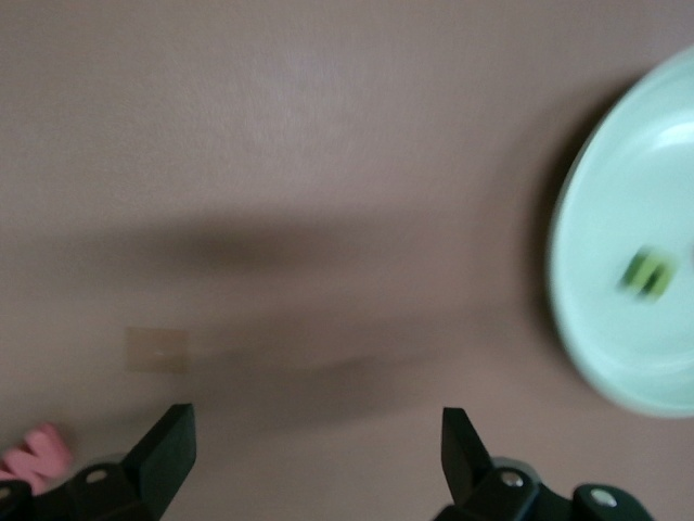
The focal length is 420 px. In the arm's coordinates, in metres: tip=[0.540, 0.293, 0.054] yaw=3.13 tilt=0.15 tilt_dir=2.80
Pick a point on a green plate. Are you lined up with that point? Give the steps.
Green plate: at (625, 206)
Spot straight below the gripper: (312, 356)
Offset right in the image ≈ 0.175 m
Offset up in the image ≈ 0.076 m
Image right, in the arm's axes = (cos(yaw), sin(yaw)) = (cos(3.13), sin(3.13)) = (-1.000, 0.012)
Image up, in the arm's axes = (-sin(yaw), cos(yaw)) = (-0.012, -1.000)
Move = offset right × image right + offset up × image up = 0.175 × (-1.000, 0.012) + 0.076 × (-0.012, -1.000) = (-0.176, -0.074) m
Goal = tip + move = (0.540, 0.293) + (-0.176, -0.074) = (0.364, 0.219) m
Distance to move = √((-0.176)² + (-0.074)²) = 0.191 m
Lined up (within 0.02 m)? 0.191 ≥ 0.02, so no
